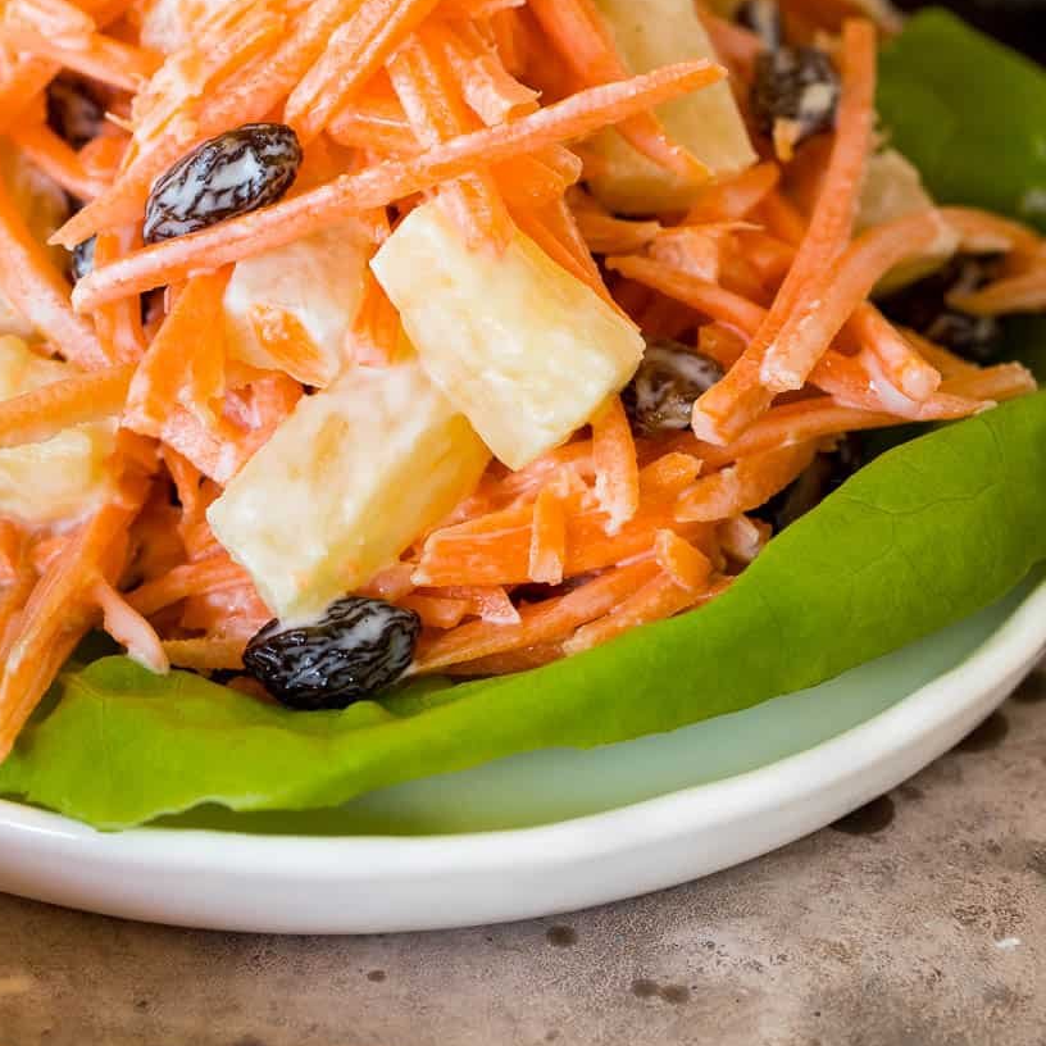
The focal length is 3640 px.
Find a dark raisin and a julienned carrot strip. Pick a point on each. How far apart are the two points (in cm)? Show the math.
Dark raisin: at (333, 654), depth ≈ 28.6 cm
Julienned carrot strip: at (394, 183), depth ≈ 28.7 cm
Offset in the image plane ≈ 3.7 cm
Depth offset = 28.7 - 28.6 = 0.1 cm
Distance = √(offset in the image plane² + depth offset²) = √(3.7² + 0.1²) = 3.7 cm
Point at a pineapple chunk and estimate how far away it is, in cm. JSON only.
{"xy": [345, 487], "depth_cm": 28.4}
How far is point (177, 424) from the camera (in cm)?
29.1
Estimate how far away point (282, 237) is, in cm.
28.7
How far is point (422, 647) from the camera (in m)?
0.29
